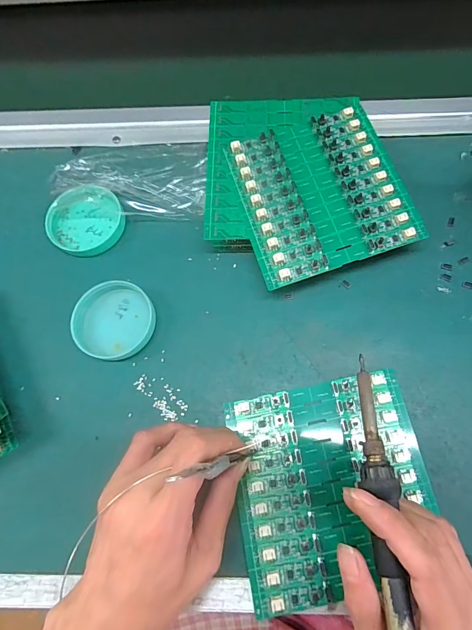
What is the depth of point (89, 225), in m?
0.326
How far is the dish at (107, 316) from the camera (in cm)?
30.1
